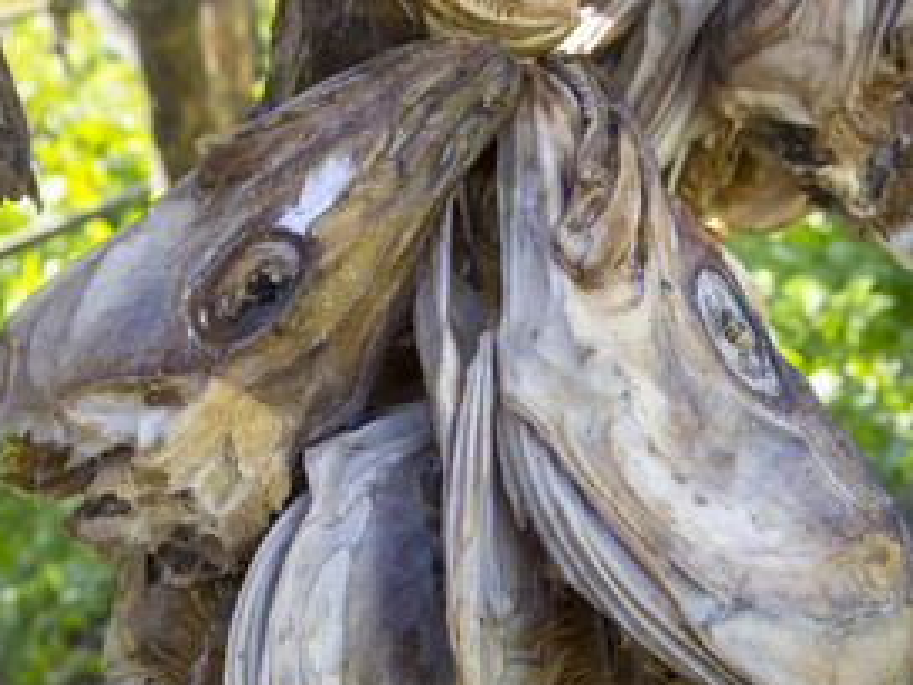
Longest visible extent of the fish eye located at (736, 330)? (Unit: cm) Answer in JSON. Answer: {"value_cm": 4.4}
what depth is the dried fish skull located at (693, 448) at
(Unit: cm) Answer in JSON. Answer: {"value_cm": 64.6}
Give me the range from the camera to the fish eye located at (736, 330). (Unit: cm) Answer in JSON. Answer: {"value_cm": 69.0}
